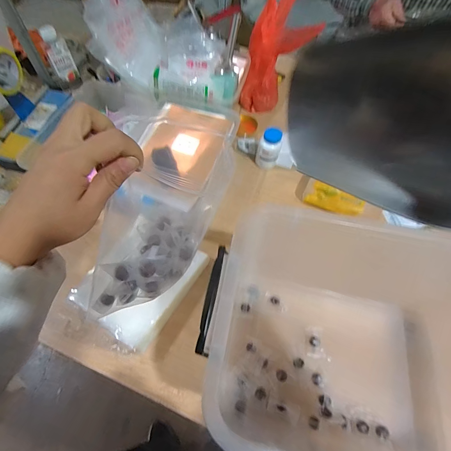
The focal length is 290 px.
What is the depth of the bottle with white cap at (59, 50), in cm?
80.6
